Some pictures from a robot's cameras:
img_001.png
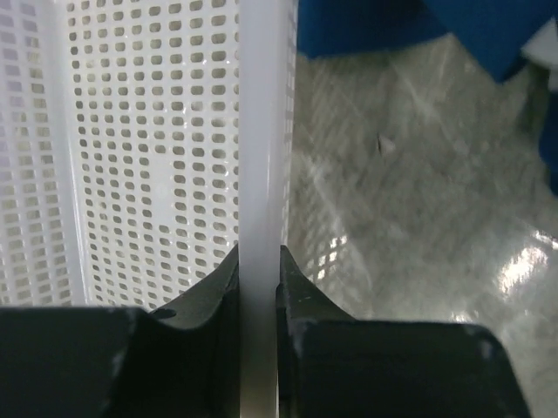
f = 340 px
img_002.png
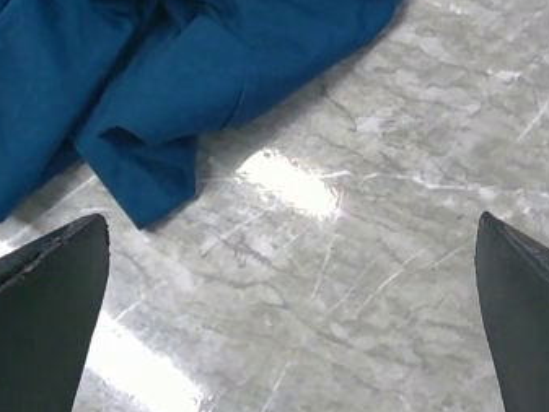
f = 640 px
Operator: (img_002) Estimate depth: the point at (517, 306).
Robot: Somewhere near 117 mm.
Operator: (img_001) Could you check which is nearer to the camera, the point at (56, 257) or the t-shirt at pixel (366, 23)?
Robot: The t-shirt at pixel (366, 23) is nearer the lens.
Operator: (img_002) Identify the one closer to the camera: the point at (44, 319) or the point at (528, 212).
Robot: That's the point at (44, 319).
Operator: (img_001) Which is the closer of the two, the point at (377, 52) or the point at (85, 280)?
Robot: The point at (377, 52) is nearer the lens.
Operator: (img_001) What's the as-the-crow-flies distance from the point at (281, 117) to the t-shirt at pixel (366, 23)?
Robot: ~107 mm
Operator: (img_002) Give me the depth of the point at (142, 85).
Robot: It's about 327 mm away.
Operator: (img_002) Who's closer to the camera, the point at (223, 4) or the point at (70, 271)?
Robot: The closer one is the point at (70, 271).
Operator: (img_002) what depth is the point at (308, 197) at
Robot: Its depth is about 342 mm.
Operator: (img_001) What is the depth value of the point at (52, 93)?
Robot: It's 256 mm away.
